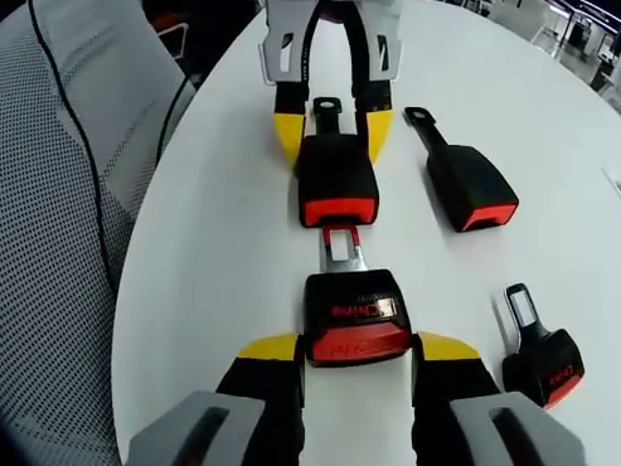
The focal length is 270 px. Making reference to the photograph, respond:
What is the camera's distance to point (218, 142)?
234 mm

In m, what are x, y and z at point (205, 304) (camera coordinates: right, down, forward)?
(-0.064, 0.043, 0.150)

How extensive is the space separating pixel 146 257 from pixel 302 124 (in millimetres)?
147

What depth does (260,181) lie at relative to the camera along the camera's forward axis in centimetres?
20.3

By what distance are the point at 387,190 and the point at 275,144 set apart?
107 mm

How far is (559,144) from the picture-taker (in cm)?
24.1

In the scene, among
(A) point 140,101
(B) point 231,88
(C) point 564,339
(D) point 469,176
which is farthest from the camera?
(B) point 231,88

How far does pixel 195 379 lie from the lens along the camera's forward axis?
12.5 cm

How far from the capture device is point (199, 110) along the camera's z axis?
274 millimetres

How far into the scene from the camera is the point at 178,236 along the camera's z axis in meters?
0.177

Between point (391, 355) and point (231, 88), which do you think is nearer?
point (391, 355)

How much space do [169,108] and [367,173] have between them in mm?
262

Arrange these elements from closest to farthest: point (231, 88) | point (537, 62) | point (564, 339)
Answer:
point (564, 339) < point (231, 88) < point (537, 62)

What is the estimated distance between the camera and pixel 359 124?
0.188m

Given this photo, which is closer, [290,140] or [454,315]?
[454,315]

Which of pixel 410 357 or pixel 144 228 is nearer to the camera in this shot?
pixel 410 357

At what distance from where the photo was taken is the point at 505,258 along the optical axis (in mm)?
157

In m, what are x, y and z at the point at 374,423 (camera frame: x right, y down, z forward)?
(0.029, 0.099, 0.110)

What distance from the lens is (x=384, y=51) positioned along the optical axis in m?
0.152

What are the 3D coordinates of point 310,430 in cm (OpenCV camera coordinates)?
(-0.4, 10.0, 11.0)

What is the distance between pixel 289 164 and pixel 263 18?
65.6 cm

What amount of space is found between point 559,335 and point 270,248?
0.193 m

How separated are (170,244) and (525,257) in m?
0.264
